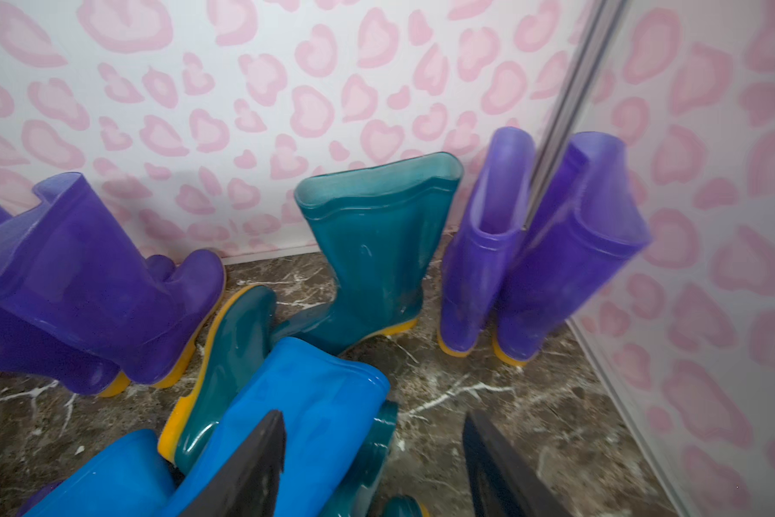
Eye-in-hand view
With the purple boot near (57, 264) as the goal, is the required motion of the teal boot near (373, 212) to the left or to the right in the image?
Left.
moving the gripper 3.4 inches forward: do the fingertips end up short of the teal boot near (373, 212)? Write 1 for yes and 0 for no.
1
